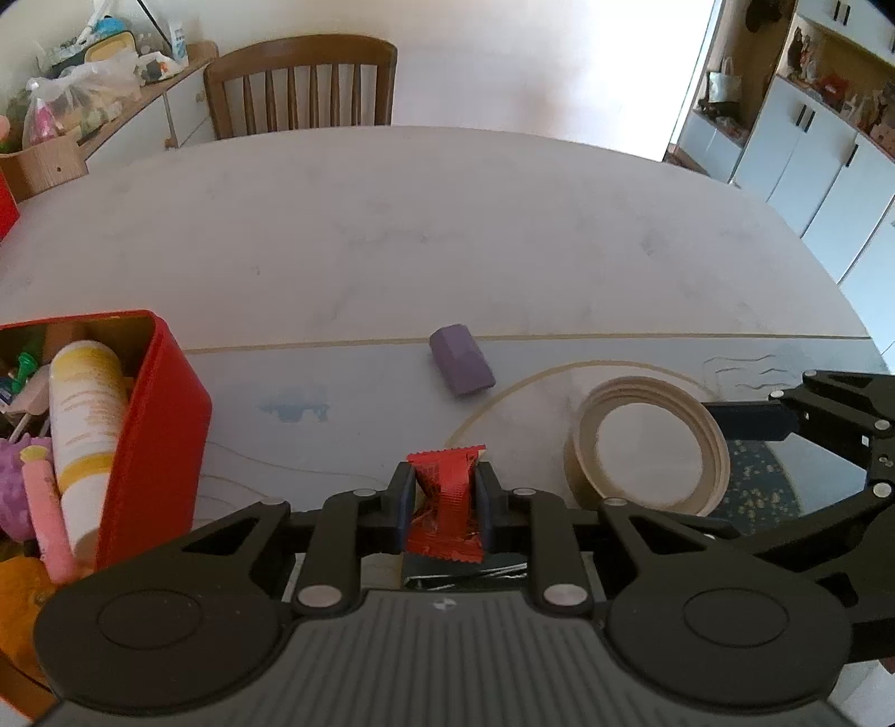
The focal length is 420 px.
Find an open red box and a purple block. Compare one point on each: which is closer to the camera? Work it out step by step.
Open red box: at (163, 414), depth ≈ 14.3 cm
Purple block: at (462, 361), depth ≈ 20.9 cm
Depths: 14.3 < 20.9
Closer: open red box
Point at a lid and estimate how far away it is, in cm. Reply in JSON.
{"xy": [585, 442], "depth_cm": 15.7}
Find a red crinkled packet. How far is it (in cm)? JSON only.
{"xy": [445, 498], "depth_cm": 14.2}
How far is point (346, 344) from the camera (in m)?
0.225
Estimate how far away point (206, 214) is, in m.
0.291
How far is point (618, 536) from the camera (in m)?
0.076
